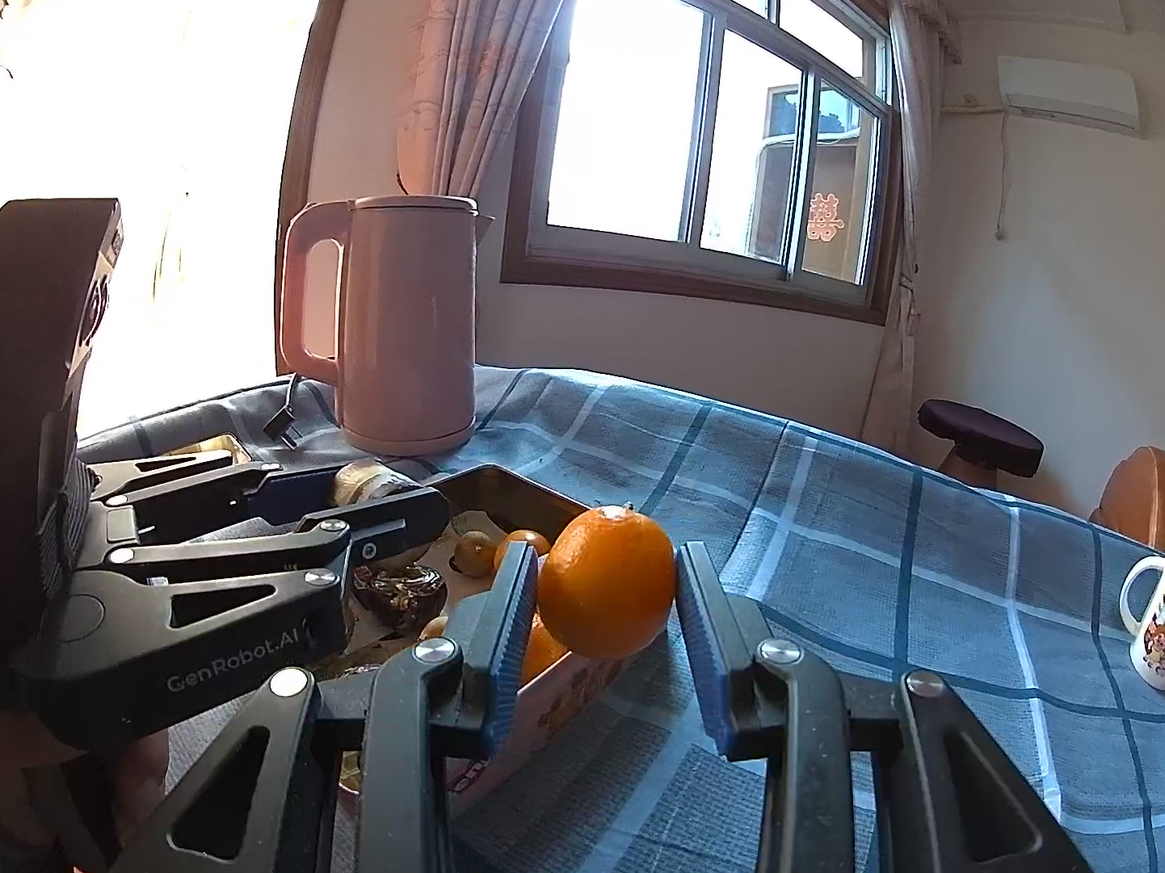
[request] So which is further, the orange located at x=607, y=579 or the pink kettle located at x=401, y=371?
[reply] pink kettle
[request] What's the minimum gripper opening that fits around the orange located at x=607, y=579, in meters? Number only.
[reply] 0.032
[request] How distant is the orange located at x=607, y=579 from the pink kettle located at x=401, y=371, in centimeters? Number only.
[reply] 35.5
